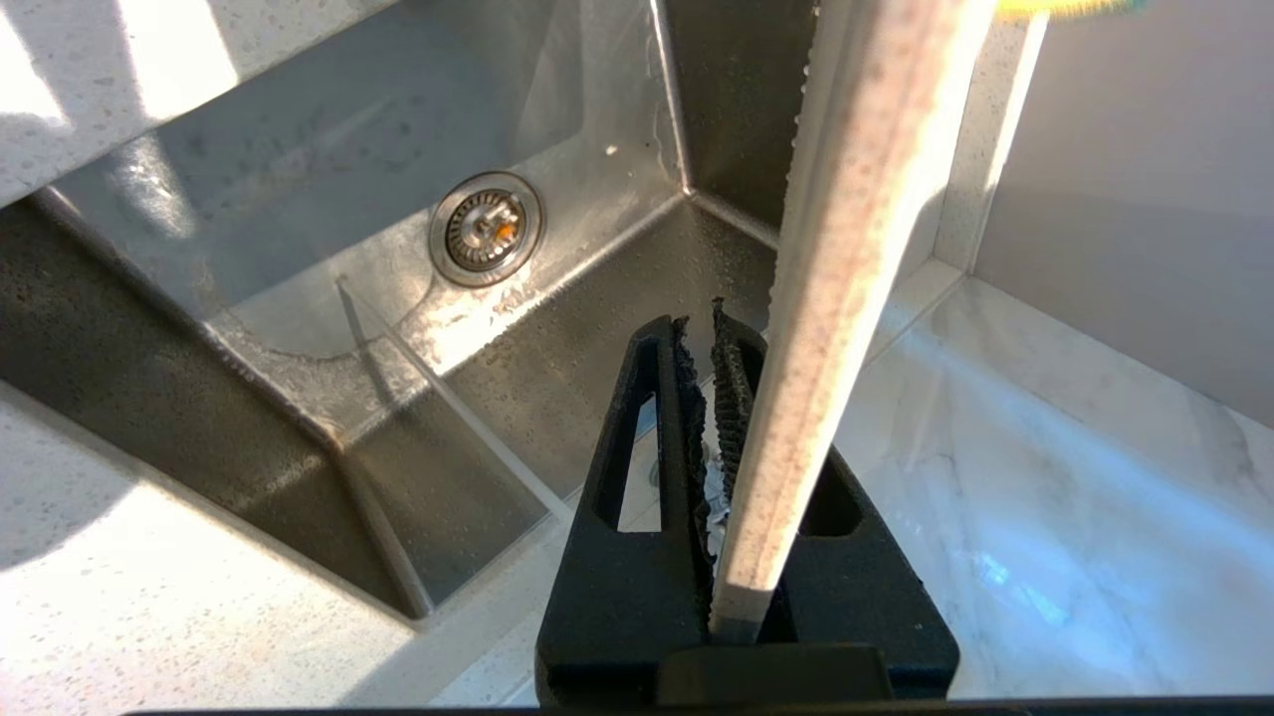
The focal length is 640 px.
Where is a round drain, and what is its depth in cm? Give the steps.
Position in the image: (484, 227)
Opposite edges: (441, 273), (528, 186)
Span in the image = sqrt((528 - 441)**2 + (273 - 186)**2) = 123 px
Physical span ~ 11.8 cm
Depth = focal length * physical span / span in the image = 640 * 11.8 / 123 = 61.4 cm
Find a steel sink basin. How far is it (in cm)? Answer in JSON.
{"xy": [187, 336], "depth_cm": 47.8}
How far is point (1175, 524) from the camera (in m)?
0.599
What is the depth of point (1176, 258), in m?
0.594
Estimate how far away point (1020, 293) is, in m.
0.776
